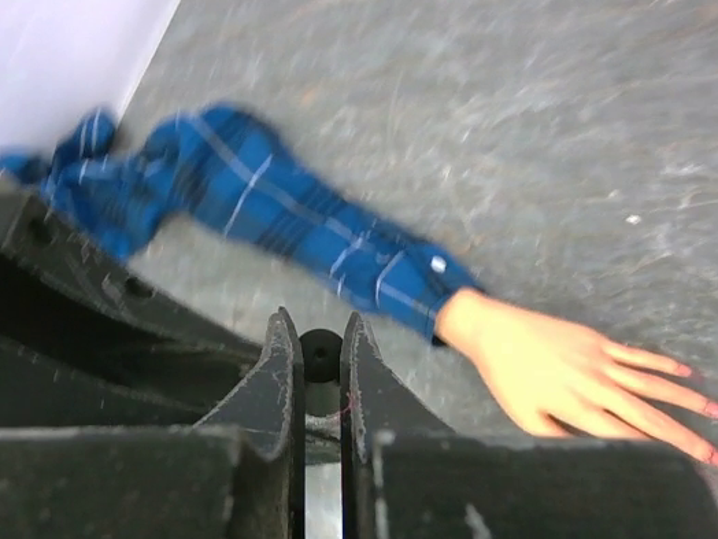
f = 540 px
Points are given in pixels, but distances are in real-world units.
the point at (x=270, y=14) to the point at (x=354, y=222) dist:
34.3 centimetres
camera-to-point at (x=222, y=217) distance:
51.5 centimetres
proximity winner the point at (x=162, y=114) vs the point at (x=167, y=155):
The point at (x=167, y=155)
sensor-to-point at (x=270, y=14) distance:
65.7 centimetres
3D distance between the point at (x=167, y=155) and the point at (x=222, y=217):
9.3 centimetres
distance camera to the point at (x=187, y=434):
3.5 centimetres
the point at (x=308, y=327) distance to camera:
49.3 centimetres
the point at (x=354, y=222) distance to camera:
48.5 centimetres
